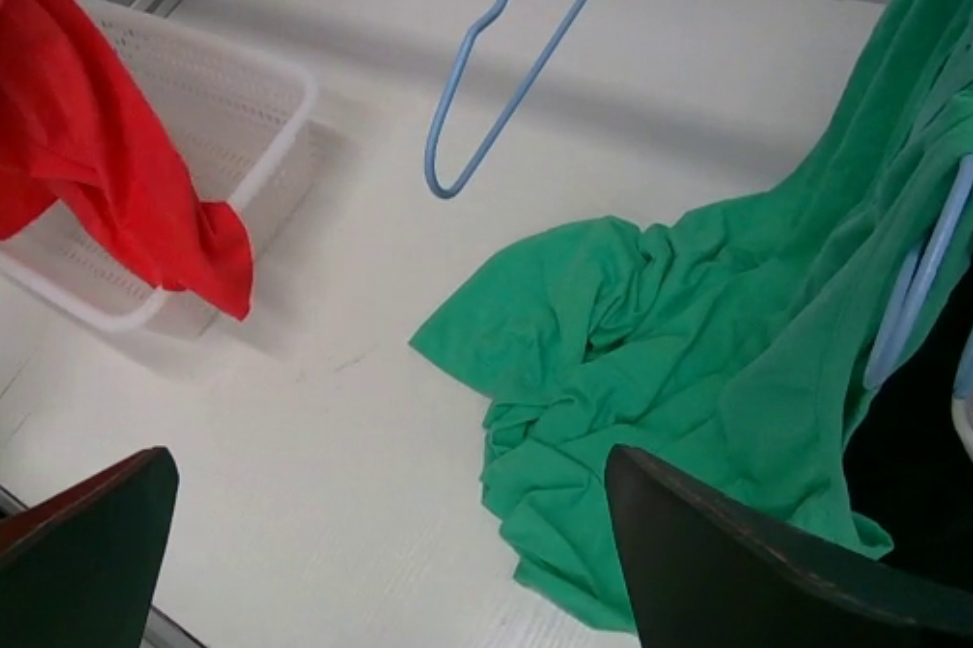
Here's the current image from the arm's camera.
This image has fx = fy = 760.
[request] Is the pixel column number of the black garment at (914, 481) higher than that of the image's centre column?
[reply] yes
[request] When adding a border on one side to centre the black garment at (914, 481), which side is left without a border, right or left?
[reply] left
